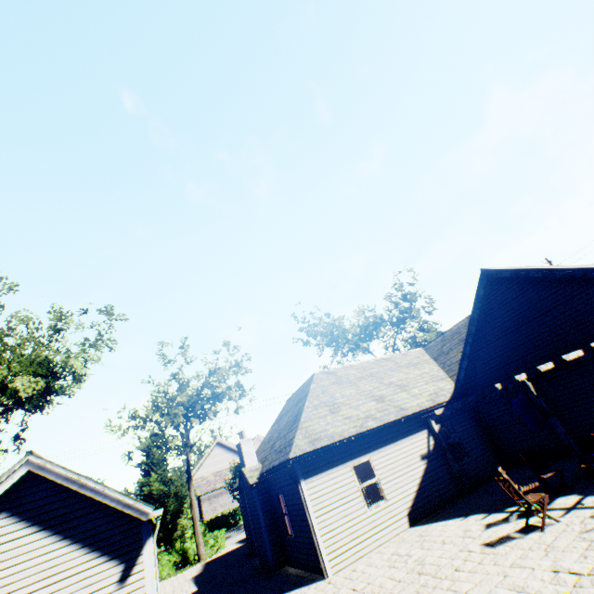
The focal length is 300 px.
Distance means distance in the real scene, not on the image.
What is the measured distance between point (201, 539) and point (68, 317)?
65.5 ft

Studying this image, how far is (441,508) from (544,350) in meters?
7.59

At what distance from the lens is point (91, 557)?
7691 mm

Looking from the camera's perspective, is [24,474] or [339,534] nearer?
[24,474]

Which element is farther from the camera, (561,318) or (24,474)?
(561,318)

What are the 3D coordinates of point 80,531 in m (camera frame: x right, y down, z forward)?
(-5.76, 6.23, 7.89)

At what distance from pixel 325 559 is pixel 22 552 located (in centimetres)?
817

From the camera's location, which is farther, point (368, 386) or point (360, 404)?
point (368, 386)

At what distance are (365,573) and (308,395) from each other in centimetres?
773

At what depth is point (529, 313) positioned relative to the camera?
1259cm

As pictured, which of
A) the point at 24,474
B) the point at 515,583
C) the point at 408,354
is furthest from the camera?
the point at 408,354

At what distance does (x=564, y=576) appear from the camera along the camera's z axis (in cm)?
507

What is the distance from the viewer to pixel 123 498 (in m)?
8.10

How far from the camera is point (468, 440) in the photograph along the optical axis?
13.9m

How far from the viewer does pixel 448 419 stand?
14250 millimetres

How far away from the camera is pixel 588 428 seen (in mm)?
11172

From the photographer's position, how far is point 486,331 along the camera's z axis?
14211mm

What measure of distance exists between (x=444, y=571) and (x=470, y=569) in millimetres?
641

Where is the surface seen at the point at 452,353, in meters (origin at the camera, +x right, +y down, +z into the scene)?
(9.87, 3.57, 18.86)

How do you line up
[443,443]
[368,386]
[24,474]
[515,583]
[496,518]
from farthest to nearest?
1. [368,386]
2. [443,443]
3. [496,518]
4. [24,474]
5. [515,583]

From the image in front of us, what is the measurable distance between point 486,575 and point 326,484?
18.2 feet

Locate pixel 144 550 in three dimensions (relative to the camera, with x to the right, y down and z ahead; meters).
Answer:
(-4.15, 6.90, 8.08)

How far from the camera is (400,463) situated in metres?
12.1
